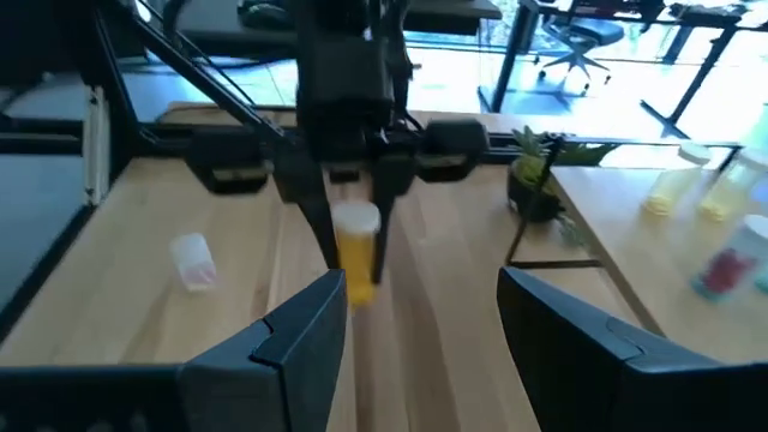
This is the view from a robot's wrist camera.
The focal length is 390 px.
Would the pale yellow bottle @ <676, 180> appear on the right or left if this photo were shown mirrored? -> left
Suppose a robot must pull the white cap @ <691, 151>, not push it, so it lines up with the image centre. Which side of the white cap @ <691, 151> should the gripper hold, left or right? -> left
